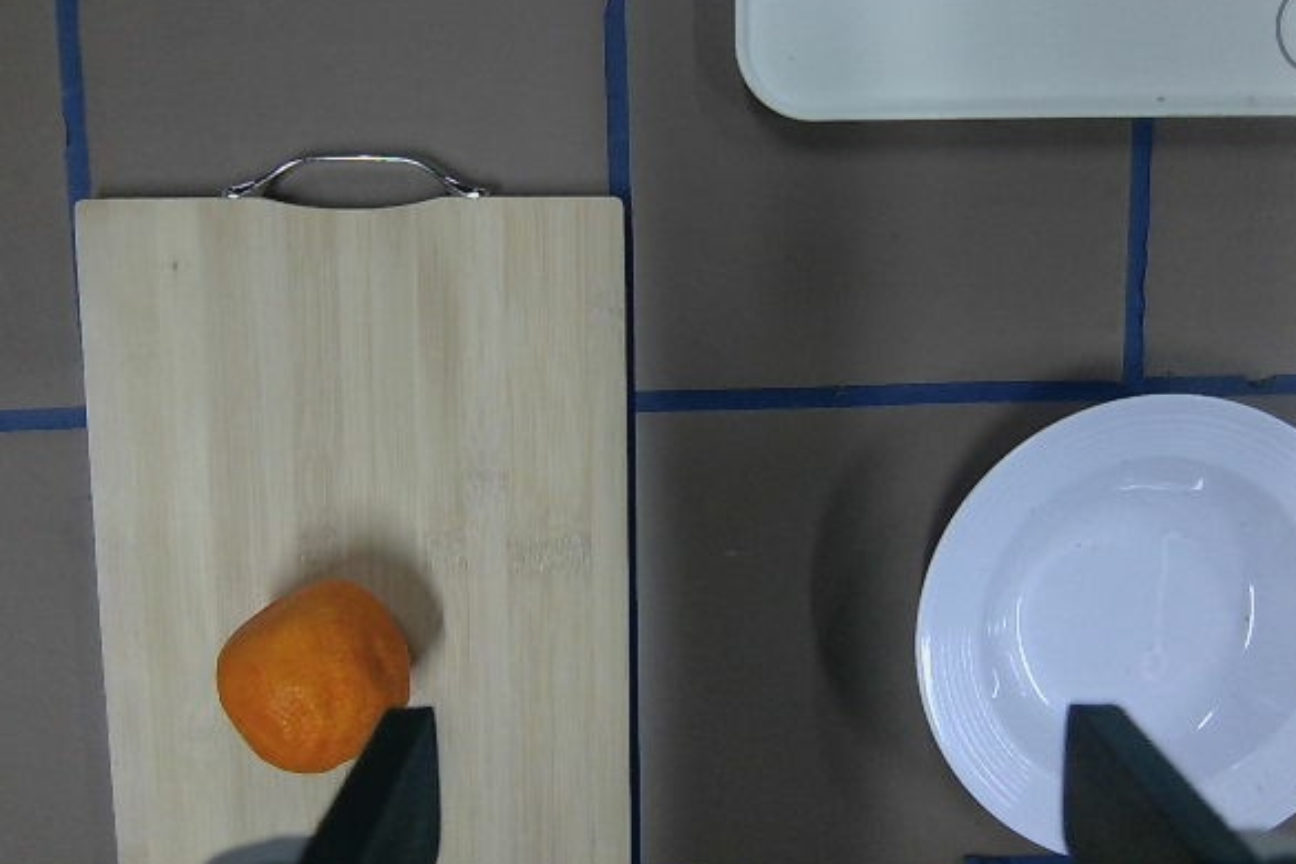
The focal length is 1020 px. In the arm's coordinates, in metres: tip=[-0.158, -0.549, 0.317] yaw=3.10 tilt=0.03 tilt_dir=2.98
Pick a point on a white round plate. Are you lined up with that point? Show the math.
White round plate: pixel (1159, 559)
Where the gripper would land: (669, 414)
Offset right in the image ≈ 0.233 m
Offset up in the image ≈ -0.074 m
Image right, in the arm's axes = (cos(yaw), sin(yaw)) = (cos(3.10), sin(3.10)) = (-0.999, 0.042)
Image up, in the arm's axes = (-sin(yaw), cos(yaw)) = (-0.042, -0.999)
Move = offset right · image right + offset up · image up = 0.233 · (-0.999, 0.042) + (-0.074) · (-0.042, -0.999) = (-0.230, 0.084) m
New position = tip + move = (-0.158, -0.549) + (-0.230, 0.084) = (-0.388, -0.465) m
Length of the move = √((-0.230)² + 0.084²) = 0.245 m
Lined up (within 0.02 m)? 0.245 ≥ 0.02, so no
